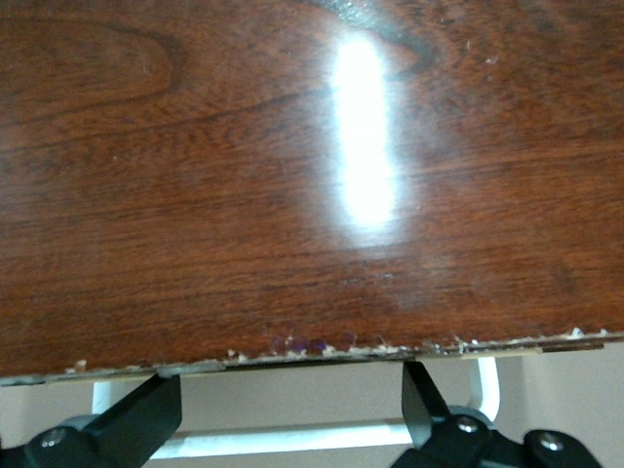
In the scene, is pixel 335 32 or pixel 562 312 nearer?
pixel 562 312

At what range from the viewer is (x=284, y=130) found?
0.127 metres

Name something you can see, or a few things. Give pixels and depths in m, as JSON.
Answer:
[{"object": "handle", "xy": [292, 439], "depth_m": 0.151}]

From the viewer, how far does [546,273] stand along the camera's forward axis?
11.2 centimetres

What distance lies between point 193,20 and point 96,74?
0.041 meters

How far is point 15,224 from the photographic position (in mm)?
120

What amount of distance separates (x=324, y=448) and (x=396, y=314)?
0.252 feet

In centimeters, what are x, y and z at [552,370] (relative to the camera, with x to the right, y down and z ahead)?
(19.0, 10.6, 30.0)

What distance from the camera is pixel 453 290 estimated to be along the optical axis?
0.366ft

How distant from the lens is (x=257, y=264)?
11.5cm

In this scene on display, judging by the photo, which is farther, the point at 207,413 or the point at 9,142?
the point at 207,413

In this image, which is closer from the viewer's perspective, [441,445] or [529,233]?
[441,445]

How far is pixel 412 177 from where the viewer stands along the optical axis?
0.122 m

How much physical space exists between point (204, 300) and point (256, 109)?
0.218 feet

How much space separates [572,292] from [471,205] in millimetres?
39

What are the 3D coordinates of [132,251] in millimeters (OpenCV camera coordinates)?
(-57, 4, 117)

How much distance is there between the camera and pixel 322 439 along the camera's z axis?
150mm

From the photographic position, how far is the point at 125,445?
90mm
